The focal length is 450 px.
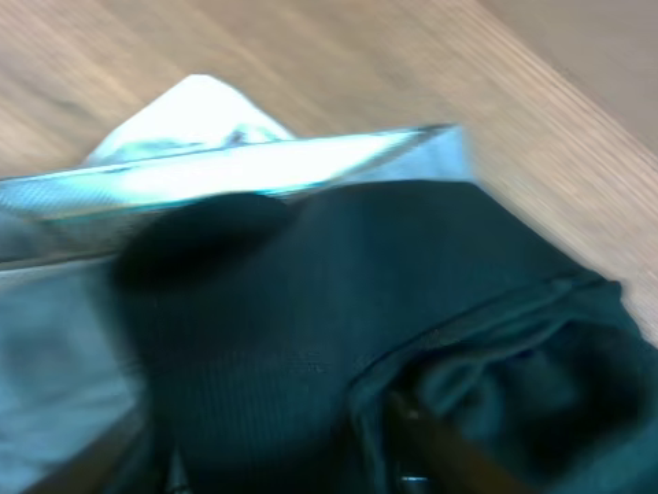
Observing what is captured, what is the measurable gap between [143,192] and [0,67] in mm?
118

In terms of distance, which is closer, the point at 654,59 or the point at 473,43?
the point at 654,59

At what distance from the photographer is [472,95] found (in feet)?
1.059

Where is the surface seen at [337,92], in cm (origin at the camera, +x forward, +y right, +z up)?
(29.3, 0.5, 10.1)

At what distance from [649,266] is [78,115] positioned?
39.5cm

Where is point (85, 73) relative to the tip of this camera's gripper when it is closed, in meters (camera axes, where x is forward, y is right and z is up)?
(0.156, -0.134, 0.137)

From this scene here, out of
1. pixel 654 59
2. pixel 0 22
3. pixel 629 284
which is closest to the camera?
pixel 0 22

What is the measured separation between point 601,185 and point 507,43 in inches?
4.88

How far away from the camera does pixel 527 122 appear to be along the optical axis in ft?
1.087

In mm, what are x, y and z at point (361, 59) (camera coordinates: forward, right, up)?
(303, 21, 126)

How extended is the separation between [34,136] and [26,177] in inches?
1.38

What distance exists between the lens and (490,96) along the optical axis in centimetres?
32.7

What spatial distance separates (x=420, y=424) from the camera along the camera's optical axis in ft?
0.259

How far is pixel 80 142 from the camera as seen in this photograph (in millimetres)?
243

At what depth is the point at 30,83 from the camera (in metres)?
0.241

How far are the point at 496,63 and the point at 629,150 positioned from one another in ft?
0.391

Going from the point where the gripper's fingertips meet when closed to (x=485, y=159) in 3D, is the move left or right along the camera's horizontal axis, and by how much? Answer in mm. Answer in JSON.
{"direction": "right", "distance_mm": 117}

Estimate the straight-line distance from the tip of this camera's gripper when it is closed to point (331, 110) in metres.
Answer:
0.231

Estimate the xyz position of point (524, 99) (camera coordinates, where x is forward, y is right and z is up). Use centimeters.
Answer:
(33.4, 14.0, 10.6)

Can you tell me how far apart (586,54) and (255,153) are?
24.0 centimetres

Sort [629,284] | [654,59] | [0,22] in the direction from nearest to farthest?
[0,22]
[654,59]
[629,284]

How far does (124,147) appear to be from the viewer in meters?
0.247

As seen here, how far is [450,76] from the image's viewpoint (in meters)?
0.321

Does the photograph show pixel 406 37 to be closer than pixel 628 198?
Yes

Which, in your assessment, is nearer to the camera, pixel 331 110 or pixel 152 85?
pixel 152 85

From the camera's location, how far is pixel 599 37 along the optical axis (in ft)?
0.996
